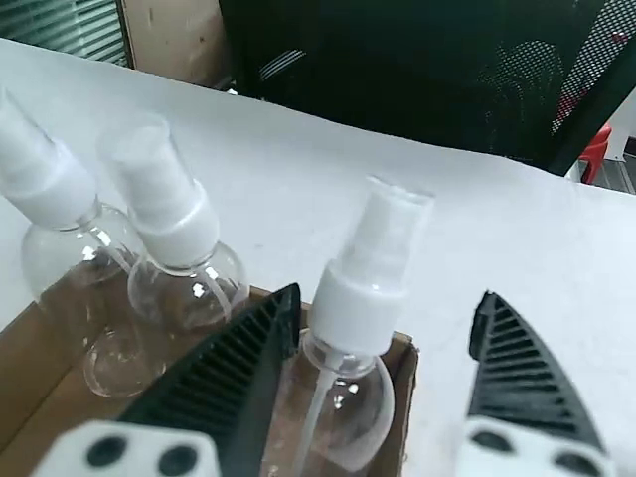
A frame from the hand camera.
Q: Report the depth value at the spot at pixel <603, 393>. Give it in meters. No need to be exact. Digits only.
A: 0.26
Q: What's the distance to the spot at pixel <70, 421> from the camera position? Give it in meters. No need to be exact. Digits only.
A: 0.20
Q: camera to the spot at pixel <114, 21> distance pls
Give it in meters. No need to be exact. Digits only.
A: 1.36
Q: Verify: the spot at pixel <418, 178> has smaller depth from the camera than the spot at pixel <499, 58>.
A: yes
